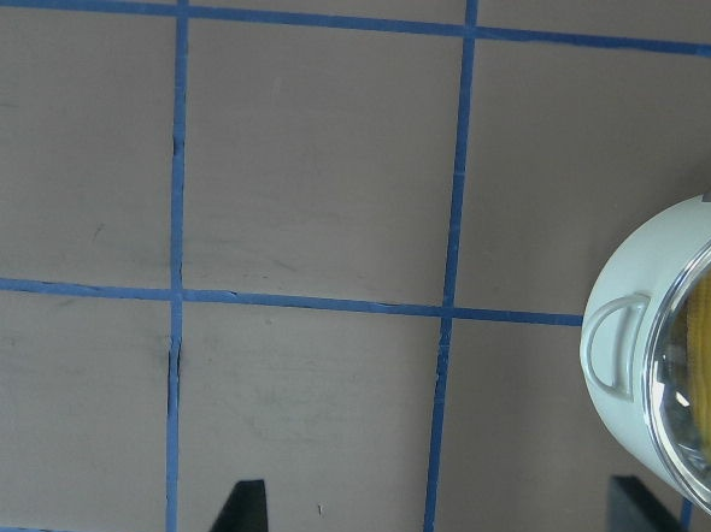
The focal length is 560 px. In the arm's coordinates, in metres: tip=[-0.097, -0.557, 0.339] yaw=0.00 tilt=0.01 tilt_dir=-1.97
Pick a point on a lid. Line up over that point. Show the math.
Lid: at (707, 348)
Spot straight below the gripper: (404, 311)
Error right in the image ≈ 0.225 m
Error up in the image ≈ -0.018 m
Image right, in the arm's axes = (cos(yaw), sin(yaw)) = (cos(0.00), sin(0.00)) = (1.000, 0.000)
Image up, in the arm's axes = (-sin(yaw), cos(yaw)) = (0.000, 1.000)
Move = error right * image right + error up * image up = 0.225 * (1.000, 0.000) + (-0.018) * (0.000, 1.000) = (0.225, -0.018) m
Target = tip + move = (-0.097, -0.557) + (0.225, -0.018) = (0.128, -0.575) m
Distance to move = sqrt(0.225^2 + (-0.018)^2) = 0.226 m
Already lined up (within 0.02 m)? 0.226 >= 0.02, so no
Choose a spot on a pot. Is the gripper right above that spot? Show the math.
Pot: at (639, 337)
Spot straight below the gripper: (404, 311)
Error right in the image ≈ 0.153 m
Error up in the image ≈ 0.000 m
Image right, in the arm's axes = (cos(yaw), sin(yaw)) = (cos(0.00), sin(0.00)) = (1.000, 0.000)
Image up, in the arm's axes = (-sin(yaw), cos(yaw)) = (0.000, 1.000)
Move = error right * image right + error up * image up = 0.153 * (1.000, 0.000) + 0.000 * (0.000, 1.000) = (0.153, 0.000) m
Target = tip + move = (-0.097, -0.557) + (0.153, 0.000) = (0.056, -0.557) m
Distance to move = sqrt(0.153^2 + 0.000^2) = 0.153 m
Lined up (within 0.02 m)? 0.153 >= 0.02, so no
